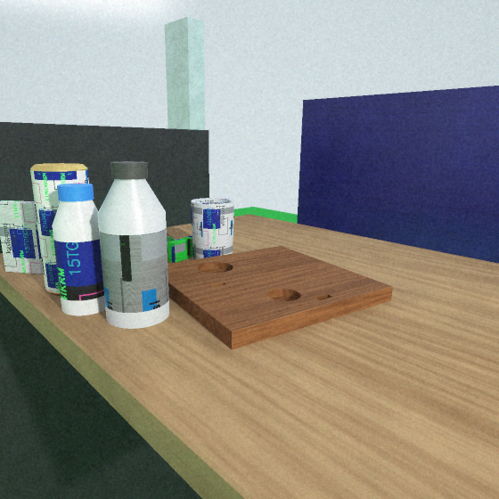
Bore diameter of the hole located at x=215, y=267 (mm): 42mm
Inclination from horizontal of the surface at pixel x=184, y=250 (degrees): 90 deg
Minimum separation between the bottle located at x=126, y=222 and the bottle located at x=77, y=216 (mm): 7mm
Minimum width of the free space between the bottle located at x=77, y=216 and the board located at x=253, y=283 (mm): 56mm
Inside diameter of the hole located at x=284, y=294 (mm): 33mm
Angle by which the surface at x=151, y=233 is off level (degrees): 89 deg
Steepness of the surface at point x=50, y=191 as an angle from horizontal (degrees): 90 deg
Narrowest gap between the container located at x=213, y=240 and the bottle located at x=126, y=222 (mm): 128mm
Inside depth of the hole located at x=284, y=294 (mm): 9mm
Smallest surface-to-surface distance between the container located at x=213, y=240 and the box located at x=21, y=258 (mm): 179mm
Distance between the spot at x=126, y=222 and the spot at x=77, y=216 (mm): 61mm
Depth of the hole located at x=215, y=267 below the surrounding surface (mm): 9mm
